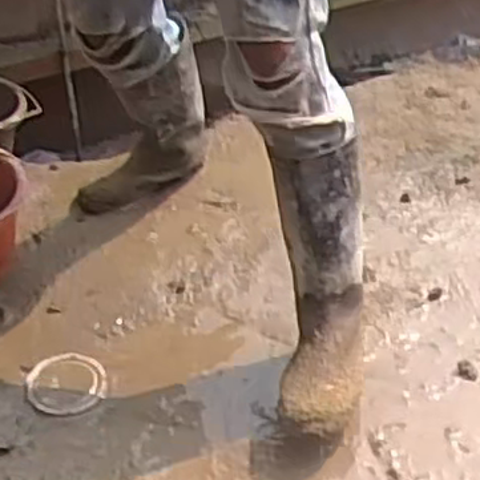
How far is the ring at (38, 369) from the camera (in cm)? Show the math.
Endpoints: (23, 384), (108, 384)
Actual span ≈ 12.0 cm
Apparent span = 108 - 23 = 85 px
Focal length ≈ 910 px
Distance from the camera = focal length * actual span / apparent span = 910 * 12.0 / 85 = 128.5 cm
